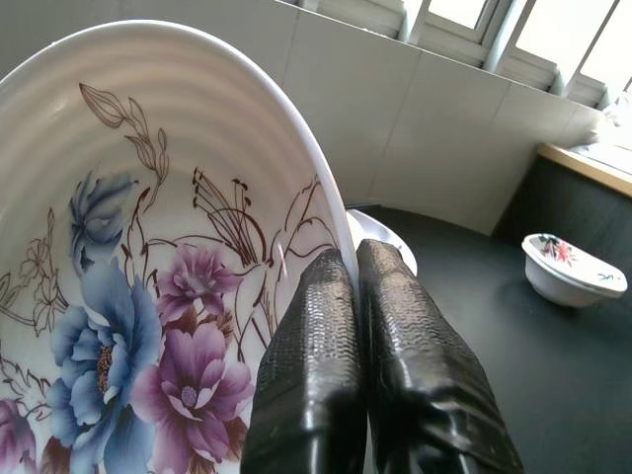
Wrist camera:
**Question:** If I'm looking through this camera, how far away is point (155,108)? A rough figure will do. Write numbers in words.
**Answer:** five inches

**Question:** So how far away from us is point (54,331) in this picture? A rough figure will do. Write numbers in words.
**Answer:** six inches

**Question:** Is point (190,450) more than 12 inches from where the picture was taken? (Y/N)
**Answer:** N

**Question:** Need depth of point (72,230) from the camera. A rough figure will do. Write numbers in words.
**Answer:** six inches

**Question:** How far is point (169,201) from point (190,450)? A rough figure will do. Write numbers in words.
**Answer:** three inches

